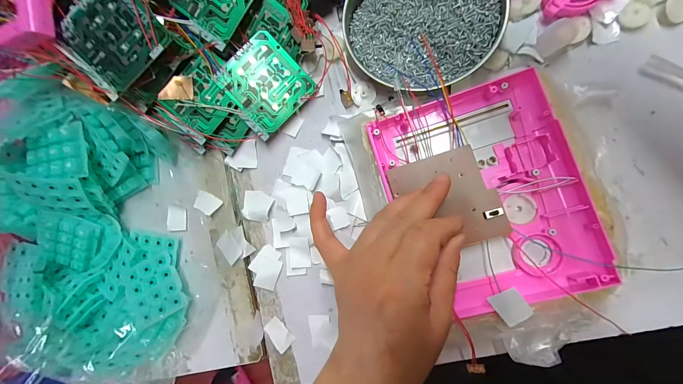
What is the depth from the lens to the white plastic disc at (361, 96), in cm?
28.3
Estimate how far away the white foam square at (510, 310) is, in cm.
20.9
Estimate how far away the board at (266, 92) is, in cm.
28.2
